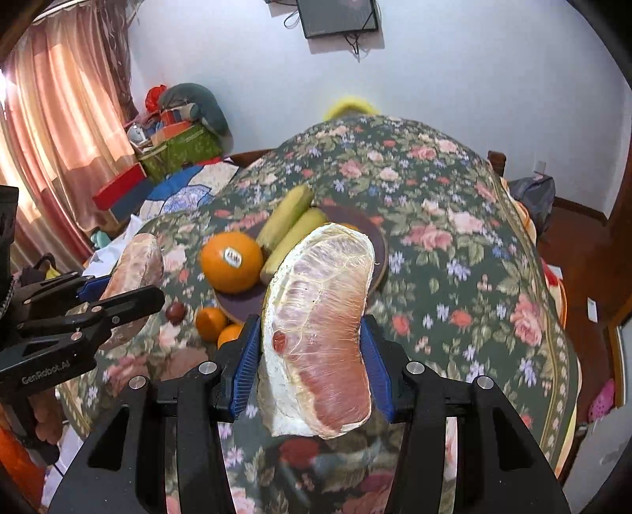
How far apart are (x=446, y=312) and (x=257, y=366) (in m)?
0.181

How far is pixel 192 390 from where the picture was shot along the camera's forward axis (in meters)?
0.063

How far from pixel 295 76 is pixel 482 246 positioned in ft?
4.645

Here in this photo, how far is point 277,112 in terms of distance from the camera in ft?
4.377

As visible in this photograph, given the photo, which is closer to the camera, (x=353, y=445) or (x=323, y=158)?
(x=353, y=445)

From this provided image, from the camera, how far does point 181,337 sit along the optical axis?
0.227 metres

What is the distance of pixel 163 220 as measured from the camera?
44.2 cm

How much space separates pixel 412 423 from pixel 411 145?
1.762 ft

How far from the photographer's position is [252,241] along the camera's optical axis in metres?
0.247

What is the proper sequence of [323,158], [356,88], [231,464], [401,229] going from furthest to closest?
[356,88]
[323,158]
[401,229]
[231,464]

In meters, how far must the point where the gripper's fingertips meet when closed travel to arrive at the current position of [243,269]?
0.118

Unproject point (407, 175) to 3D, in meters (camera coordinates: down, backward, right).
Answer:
(-0.153, -0.387, 0.174)

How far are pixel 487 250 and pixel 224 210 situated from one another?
40.9 centimetres

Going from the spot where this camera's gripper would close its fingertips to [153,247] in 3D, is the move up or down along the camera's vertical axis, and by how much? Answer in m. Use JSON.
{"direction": "up", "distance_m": 0.047}

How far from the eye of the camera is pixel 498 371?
150 mm

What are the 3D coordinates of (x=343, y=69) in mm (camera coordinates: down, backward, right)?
(-1052, -1023, 193)

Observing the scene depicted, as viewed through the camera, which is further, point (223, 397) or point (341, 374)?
point (341, 374)

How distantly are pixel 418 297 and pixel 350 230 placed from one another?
0.121 metres

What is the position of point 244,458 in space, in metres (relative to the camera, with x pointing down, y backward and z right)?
(0.143, -0.132, -0.047)

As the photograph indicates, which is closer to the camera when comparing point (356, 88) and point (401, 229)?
point (401, 229)

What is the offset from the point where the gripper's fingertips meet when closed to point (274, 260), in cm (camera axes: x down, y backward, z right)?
(-3.8, -10.4, -3.4)

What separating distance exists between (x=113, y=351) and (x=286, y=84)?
4.986 ft

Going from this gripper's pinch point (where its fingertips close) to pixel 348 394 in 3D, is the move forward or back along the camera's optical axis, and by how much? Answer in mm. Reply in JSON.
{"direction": "back", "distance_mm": 37}

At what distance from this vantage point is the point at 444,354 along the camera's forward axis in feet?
0.563

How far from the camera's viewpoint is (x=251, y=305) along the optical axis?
23.9cm

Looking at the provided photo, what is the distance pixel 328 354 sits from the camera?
0.330 feet

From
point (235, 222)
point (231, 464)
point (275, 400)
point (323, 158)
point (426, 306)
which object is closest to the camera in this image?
point (275, 400)
